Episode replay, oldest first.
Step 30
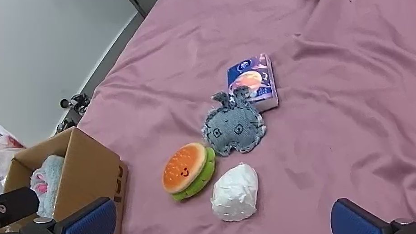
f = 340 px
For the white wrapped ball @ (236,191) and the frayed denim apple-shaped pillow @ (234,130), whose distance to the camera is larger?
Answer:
the frayed denim apple-shaped pillow
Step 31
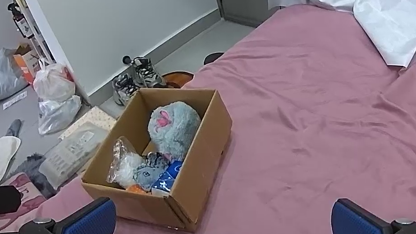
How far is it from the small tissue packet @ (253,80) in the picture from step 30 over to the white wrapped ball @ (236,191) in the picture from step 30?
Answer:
I get 13.1 cm.
